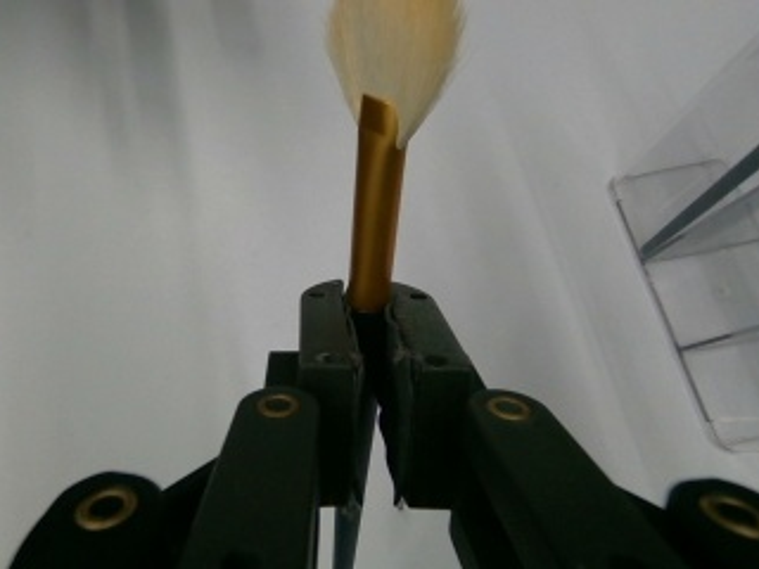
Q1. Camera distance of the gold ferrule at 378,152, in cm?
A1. 8.6

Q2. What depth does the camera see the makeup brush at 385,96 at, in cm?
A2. 8.2

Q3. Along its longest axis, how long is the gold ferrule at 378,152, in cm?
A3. 3.9

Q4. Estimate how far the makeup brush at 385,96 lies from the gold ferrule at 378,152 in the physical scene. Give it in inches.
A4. 0.4

